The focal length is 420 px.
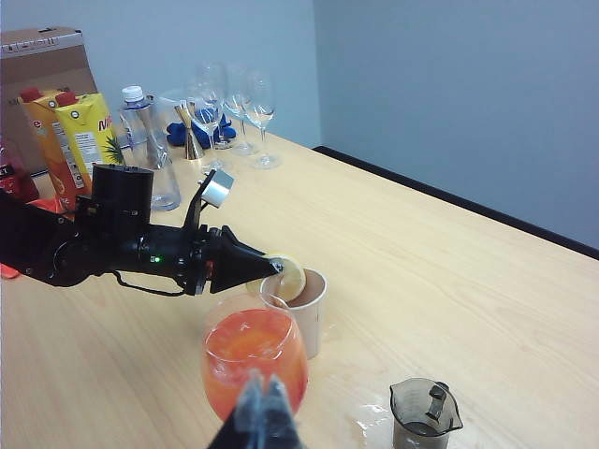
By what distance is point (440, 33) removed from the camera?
188.7 centimetres

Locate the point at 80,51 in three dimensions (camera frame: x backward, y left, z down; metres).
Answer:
(-1.002, 0.527, -0.402)

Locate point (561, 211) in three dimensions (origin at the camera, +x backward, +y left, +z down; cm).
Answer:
(-181.3, -108.5, -4.8)

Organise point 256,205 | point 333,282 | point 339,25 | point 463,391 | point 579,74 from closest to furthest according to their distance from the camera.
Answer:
point 463,391 → point 333,282 → point 256,205 → point 579,74 → point 339,25

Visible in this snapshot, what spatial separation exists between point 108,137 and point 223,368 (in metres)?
0.596

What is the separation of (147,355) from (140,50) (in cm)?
180.2

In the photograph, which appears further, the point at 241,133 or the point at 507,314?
the point at 241,133

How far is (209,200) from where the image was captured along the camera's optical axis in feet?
1.441

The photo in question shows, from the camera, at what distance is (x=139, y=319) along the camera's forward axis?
59.2 centimetres

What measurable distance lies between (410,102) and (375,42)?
354mm

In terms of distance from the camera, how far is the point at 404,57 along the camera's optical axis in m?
2.094

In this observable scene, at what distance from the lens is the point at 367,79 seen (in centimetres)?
235.1

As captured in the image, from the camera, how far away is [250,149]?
1.088m

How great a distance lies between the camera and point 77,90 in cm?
103.2

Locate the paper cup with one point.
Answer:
[302,323]

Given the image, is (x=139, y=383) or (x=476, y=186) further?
(x=476, y=186)

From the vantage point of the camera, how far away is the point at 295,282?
501mm

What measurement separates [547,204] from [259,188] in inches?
58.40
